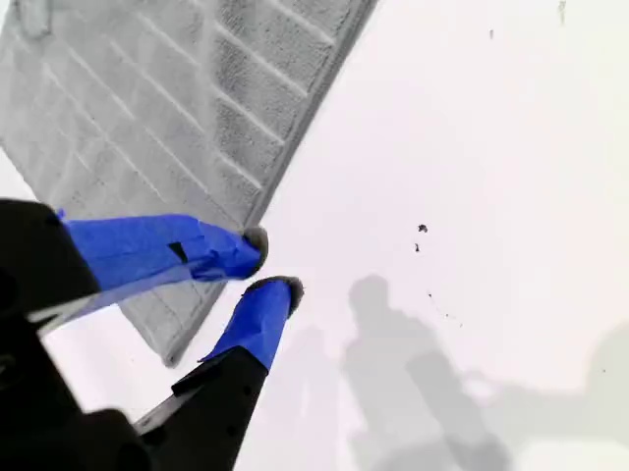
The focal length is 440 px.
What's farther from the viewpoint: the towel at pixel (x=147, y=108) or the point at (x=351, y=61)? The towel at pixel (x=147, y=108)
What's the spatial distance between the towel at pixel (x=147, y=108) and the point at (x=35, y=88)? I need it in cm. About 18.3 cm
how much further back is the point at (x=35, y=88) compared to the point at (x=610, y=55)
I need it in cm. About 25.1 cm
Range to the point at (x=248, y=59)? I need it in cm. About 24.5 cm
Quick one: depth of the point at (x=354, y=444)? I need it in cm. About 20.3 cm
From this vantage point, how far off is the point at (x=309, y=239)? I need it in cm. About 22.1 cm
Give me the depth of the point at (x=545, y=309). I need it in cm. About 16.2 cm
